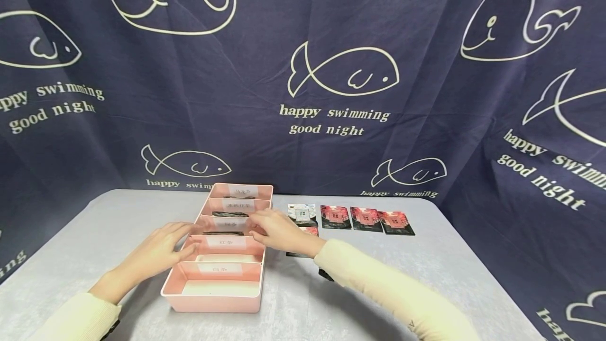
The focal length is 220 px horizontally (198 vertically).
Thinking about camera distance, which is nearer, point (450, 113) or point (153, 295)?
point (153, 295)

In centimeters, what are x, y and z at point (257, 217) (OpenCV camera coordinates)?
(-8.7, 10.0, 42.3)

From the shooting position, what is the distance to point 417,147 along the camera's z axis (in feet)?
1.996

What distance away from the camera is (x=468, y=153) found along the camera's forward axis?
63.2 centimetres

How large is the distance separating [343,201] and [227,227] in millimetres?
348

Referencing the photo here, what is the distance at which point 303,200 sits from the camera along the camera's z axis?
26.53 inches

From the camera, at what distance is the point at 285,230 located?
1.300 ft

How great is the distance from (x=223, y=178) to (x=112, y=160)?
30.3 centimetres

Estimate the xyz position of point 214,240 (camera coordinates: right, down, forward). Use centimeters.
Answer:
(-18.6, 16.4, 46.3)

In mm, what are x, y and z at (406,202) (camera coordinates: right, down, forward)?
(324, 110, 708)

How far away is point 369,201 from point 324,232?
0.205m

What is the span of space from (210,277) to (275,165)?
0.316m

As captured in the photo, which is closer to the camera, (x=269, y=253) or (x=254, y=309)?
(x=254, y=309)

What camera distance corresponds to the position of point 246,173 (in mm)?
613

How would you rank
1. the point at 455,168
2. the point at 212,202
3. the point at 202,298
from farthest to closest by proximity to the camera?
the point at 455,168, the point at 212,202, the point at 202,298

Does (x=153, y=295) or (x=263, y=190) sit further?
(x=263, y=190)

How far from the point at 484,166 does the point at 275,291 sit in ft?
1.896

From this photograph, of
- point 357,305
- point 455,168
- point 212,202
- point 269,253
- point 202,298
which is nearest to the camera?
point 202,298

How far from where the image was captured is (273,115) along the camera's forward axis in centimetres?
49.9

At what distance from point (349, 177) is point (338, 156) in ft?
0.297

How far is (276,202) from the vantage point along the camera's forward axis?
657 millimetres

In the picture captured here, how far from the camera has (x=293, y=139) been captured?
0.547m

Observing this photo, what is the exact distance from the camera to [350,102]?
1.643 ft
